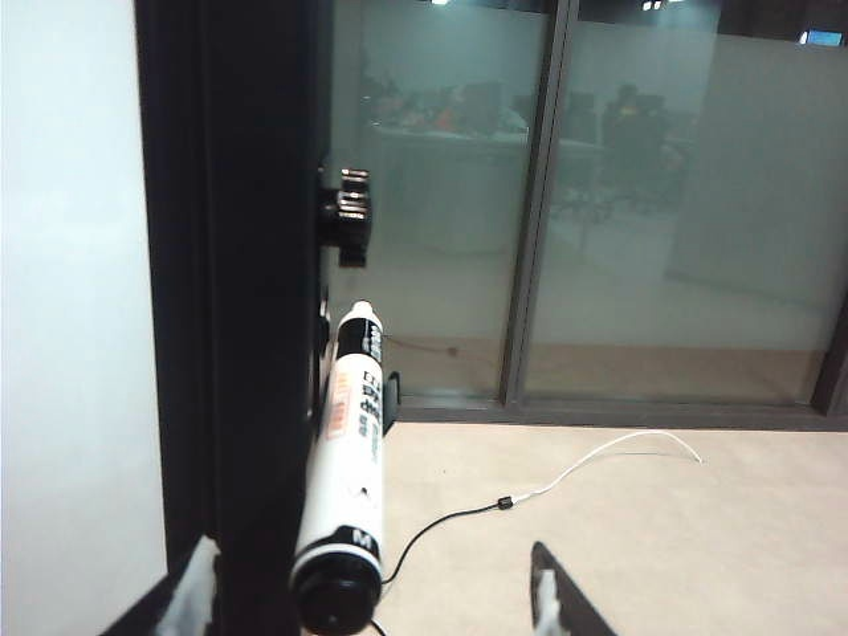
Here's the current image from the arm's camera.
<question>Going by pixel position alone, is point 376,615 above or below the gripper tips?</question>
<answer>In the image, point 376,615 is below the gripper tips.</answer>
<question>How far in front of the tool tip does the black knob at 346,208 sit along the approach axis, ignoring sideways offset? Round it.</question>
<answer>Roughly 6 cm.</answer>
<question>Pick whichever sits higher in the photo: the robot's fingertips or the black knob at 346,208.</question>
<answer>The black knob at 346,208 is higher in the photo.</answer>
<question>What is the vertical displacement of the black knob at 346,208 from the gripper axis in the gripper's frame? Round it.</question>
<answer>Estimate: 3 cm up.</answer>
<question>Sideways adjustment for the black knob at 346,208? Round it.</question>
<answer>Probably 1 cm to the left.</answer>
